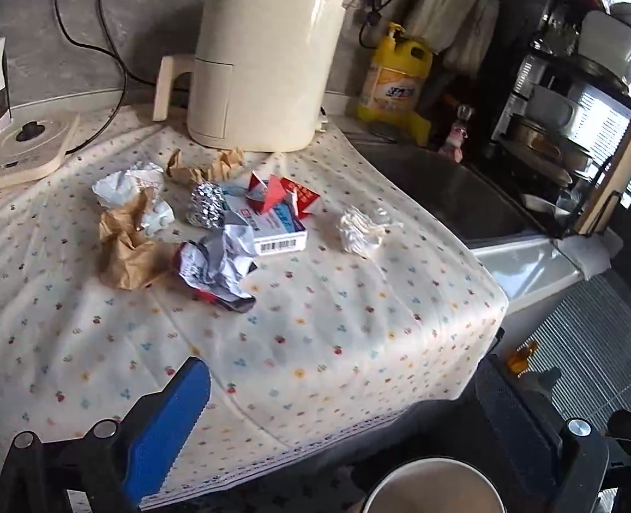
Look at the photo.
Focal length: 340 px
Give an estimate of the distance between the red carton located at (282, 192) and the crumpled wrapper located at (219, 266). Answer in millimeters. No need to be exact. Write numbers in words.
one hundred eighteen millimetres
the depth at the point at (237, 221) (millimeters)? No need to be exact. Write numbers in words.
three hundred seventeen millimetres
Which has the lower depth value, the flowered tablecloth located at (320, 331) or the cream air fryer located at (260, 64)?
the flowered tablecloth
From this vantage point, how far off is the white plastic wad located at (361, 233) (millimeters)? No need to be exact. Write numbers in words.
three hundred sixty-two millimetres
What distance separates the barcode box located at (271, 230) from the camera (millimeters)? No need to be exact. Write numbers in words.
three hundred seventeen millimetres
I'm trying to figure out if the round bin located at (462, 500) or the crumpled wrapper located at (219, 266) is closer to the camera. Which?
the crumpled wrapper
